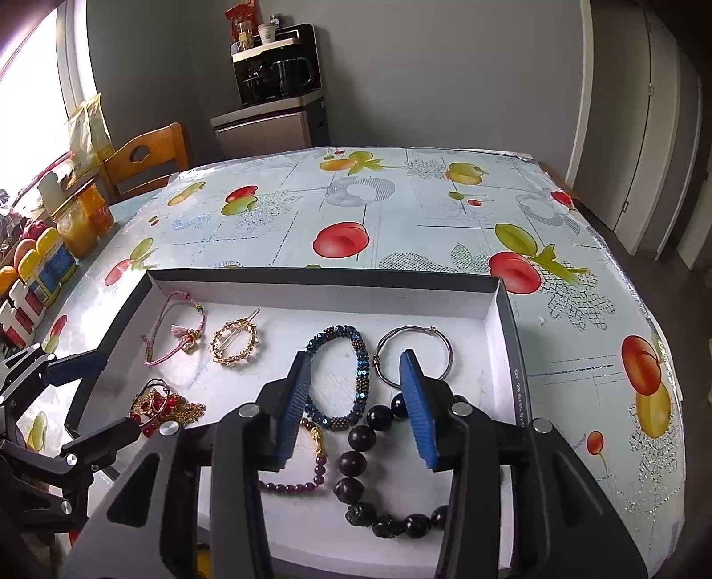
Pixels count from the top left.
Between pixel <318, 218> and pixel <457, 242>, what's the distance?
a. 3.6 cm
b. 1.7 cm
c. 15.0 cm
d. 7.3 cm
c
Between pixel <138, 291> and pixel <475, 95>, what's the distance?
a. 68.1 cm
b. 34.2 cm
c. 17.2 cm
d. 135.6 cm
d
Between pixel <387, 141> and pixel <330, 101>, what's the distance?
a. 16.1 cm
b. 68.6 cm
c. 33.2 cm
c
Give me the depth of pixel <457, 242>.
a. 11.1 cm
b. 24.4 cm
b
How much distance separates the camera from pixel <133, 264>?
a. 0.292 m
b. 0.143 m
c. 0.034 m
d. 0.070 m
a
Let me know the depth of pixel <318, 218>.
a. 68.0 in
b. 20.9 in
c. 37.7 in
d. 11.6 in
d
